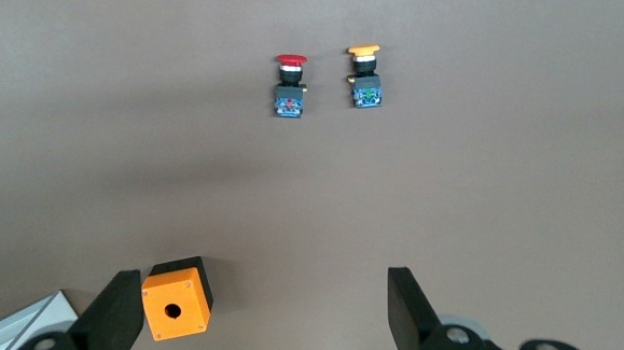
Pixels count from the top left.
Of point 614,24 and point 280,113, point 280,113 is higher.
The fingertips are 15.6 inches off the work surface.
